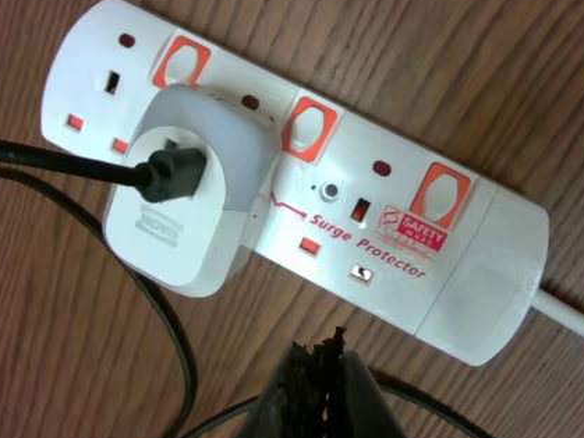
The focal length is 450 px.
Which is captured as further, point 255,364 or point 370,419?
point 255,364

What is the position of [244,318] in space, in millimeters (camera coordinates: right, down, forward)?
(-22, 47, 217)

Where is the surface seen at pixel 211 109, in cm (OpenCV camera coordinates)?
(-2.4, -3.3, 13.8)

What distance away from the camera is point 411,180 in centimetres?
15.8

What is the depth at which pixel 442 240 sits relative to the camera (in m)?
0.158

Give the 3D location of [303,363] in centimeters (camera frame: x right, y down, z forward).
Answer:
(0.2, 2.6, 8.3)

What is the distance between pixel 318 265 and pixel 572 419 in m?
0.131

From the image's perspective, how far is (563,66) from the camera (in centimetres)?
15.7

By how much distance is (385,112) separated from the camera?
0.583 ft

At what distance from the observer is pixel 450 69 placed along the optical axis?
168 mm

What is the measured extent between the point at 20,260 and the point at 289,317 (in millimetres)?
144

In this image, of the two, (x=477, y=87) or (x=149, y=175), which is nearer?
(x=149, y=175)

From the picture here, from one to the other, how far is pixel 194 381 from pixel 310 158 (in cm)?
13.5

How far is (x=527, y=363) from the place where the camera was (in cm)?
18.6

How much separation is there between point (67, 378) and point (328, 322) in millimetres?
150

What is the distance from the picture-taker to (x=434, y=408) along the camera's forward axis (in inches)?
7.91

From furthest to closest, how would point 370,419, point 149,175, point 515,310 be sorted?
point 515,310
point 149,175
point 370,419

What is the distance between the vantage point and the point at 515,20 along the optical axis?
0.158 metres

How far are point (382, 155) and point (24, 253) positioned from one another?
7.55 inches

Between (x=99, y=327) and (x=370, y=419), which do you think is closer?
(x=370, y=419)

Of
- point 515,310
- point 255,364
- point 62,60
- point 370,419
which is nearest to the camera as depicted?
point 370,419

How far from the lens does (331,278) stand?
0.573ft

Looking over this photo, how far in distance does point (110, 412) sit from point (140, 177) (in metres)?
0.187
